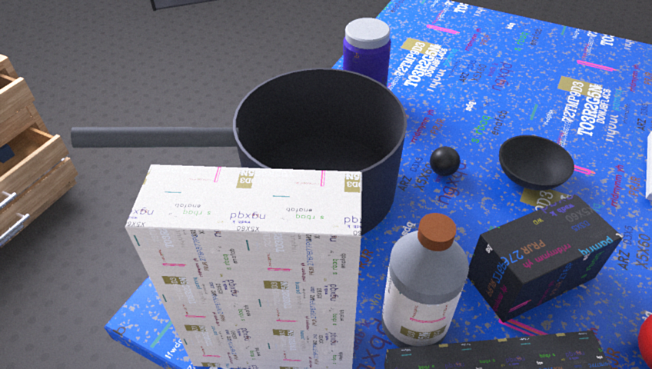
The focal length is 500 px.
**Distance of the bottle at pixel (424, 284) from the lens?**
Approx. 41.8 cm

**How far into the scene is the ball at pixel (444, 161), counting from the camera?**
Approx. 64.0 cm

**I need to know: is the pot at pixel (298, 131) over 200 cm from the camera?**
No

**distance camera the box at pixel (540, 256)**
Approx. 48.6 cm

**I wonder if the surface at (277, 211) is further away from the camera than the surface at (548, 285).**
No

**Please tell me whether the surface at (161, 361) or the surface at (337, 213) is farther from the camera.**
The surface at (161, 361)

**Depth order question: does the surface at (377, 21) come after the surface at (507, 224) going away from the camera?**
Yes

